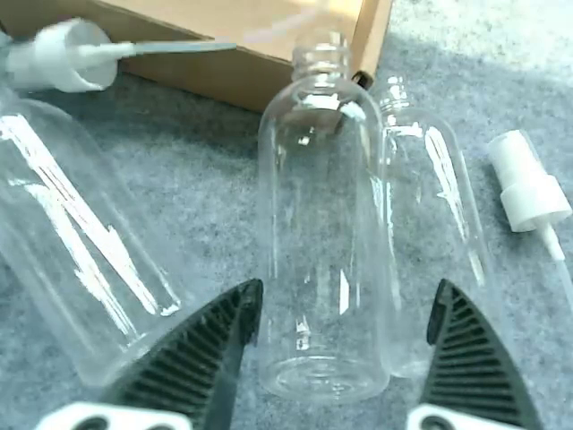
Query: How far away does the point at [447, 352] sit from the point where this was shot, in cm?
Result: 9.5
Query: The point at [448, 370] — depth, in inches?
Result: 3.5
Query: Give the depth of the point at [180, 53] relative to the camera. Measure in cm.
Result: 16.4
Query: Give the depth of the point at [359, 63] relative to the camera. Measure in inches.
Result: 6.4
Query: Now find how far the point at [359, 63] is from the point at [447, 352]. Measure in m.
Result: 0.116
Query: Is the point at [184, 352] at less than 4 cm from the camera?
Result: no
